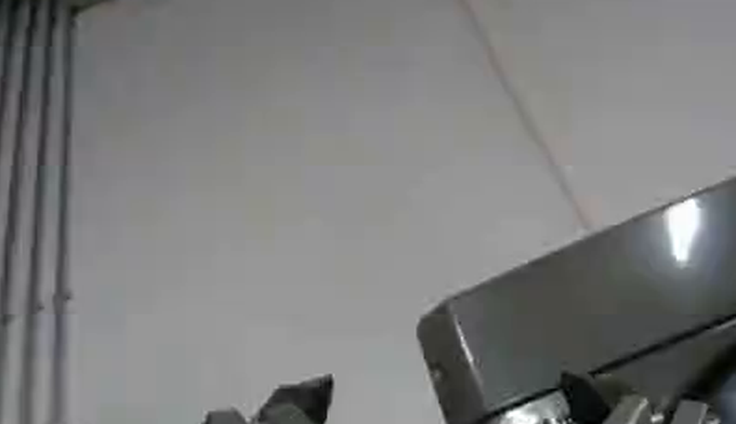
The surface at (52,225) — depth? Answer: ~1739 mm
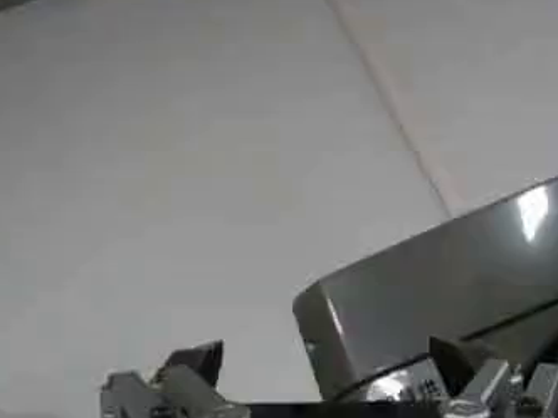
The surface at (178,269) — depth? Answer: ~1403 mm
